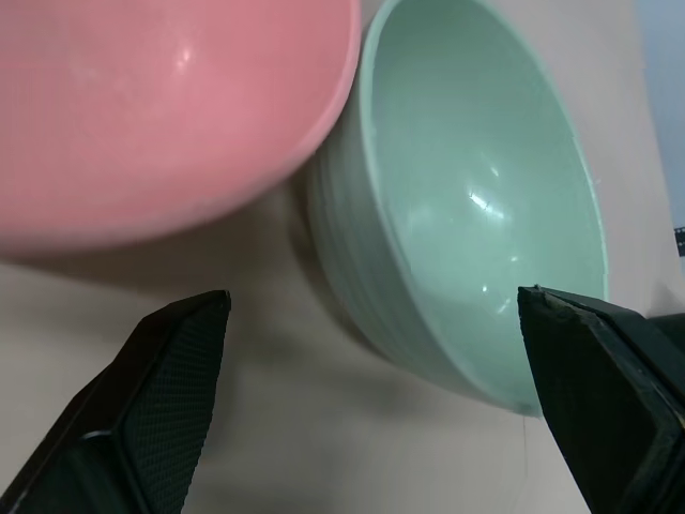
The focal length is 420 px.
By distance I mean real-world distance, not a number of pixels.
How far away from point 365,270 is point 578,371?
1.93 inches

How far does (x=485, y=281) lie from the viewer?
187 millimetres

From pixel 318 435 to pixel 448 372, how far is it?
0.180ft

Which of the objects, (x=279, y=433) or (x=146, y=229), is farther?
(x=279, y=433)

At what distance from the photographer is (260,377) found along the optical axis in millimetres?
124

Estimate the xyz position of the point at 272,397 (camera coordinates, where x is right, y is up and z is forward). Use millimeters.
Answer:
(-19, -42, 126)

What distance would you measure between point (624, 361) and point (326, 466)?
3.93 inches

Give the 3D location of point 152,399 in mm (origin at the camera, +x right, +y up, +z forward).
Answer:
(-28, -22, 64)

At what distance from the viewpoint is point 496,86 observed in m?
0.17

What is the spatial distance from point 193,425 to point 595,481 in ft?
0.23

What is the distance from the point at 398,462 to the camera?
0.514 ft

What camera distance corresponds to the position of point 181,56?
0.13 meters

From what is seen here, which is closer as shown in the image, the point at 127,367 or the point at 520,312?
the point at 127,367

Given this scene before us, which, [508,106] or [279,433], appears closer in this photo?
[279,433]

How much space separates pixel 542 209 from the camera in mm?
188

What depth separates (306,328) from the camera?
140 millimetres

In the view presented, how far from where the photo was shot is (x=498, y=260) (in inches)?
7.49

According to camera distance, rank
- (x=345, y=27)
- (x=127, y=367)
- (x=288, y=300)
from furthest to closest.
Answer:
(x=288, y=300) > (x=345, y=27) > (x=127, y=367)

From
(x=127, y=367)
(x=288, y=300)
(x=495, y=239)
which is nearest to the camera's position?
(x=127, y=367)

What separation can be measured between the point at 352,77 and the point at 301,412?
0.10 meters

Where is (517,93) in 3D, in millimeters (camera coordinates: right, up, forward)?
(75, 68, 175)

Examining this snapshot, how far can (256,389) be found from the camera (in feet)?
0.40
